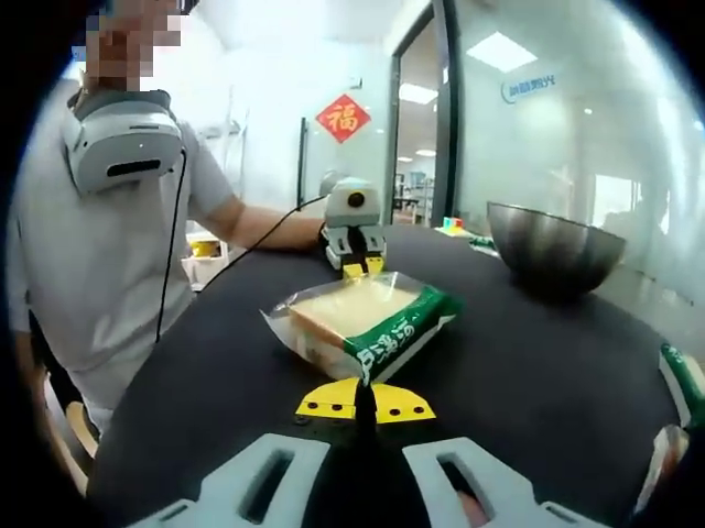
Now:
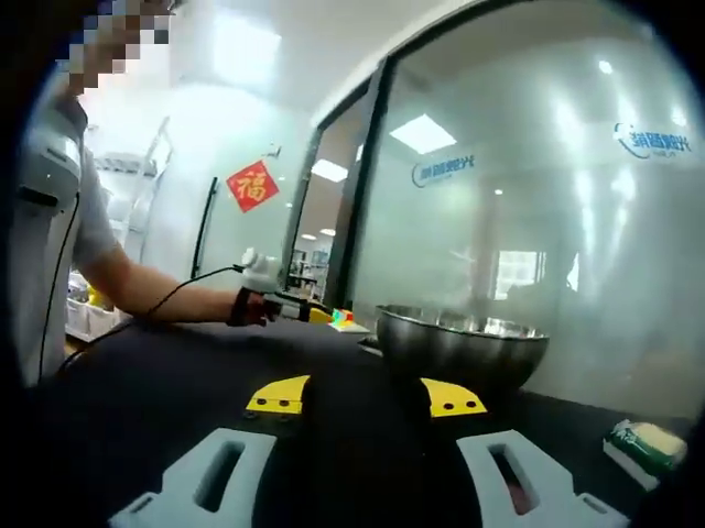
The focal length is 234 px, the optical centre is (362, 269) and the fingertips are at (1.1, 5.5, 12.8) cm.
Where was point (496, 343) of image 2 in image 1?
[583, 232]
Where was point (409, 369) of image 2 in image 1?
[512, 257]
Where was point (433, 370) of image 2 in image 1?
[530, 256]
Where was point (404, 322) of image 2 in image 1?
[510, 211]
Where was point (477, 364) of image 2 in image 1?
[568, 249]
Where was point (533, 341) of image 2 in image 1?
[613, 237]
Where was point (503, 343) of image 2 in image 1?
[589, 233]
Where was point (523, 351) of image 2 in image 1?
[603, 246]
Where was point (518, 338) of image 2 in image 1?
[601, 230]
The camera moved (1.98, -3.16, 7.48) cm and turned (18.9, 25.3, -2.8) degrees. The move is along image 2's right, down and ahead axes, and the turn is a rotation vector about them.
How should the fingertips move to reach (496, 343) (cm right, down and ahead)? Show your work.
Match in image 1: (583, 232)
Lens distortion: too large to triangulate
Estimated depth ≈ 19.9 cm
Right of the camera ≈ 13.4 cm
Down from the camera ≈ 7.4 cm
Offset = (right, down, depth) - fingertips = (13.4, 7.4, 19.9) - (1.1, 5.5, 12.8) = (12.3, 1.9, 7.1) cm
Between the fingers? no
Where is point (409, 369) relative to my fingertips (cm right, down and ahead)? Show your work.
Match in image 1: (512, 257)
Lens distortion: too large to triangulate
Estimated depth ≈ 26.0 cm
Right of the camera ≈ 5.6 cm
Down from the camera ≈ 12.0 cm
Offset = (right, down, depth) - fingertips = (5.6, 12.0, 26.0) - (1.1, 5.5, 12.8) = (4.5, 6.5, 13.2) cm
Between the fingers? no
